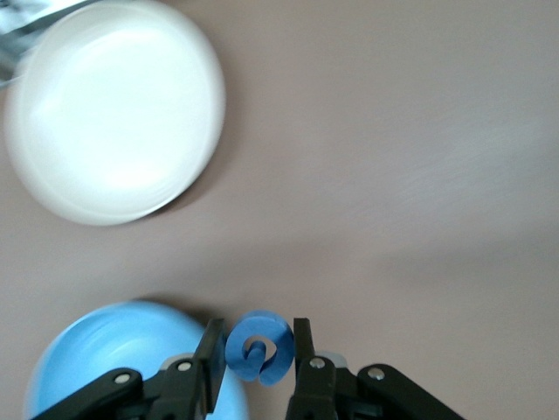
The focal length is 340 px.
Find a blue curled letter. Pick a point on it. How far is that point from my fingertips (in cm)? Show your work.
Where the fingertips would meet: pixel (259, 334), depth ≈ 16.4 cm
Blue curled letter: pixel (258, 348), depth ≈ 14.9 cm
Forward = object depth − fingertip depth = 14.9 − 16.4 = -1.5 cm
Right of the fingertips ≈ 0.1 cm
Down from the fingertips ≈ 0.1 cm
Straight-line distance = √(forward² + right² + down²) = √((-1.5)² + 0.1² + 0.1²) = 1.5 cm
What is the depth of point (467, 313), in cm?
27.8
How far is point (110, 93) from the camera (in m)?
0.325
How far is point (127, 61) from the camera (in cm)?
32.2
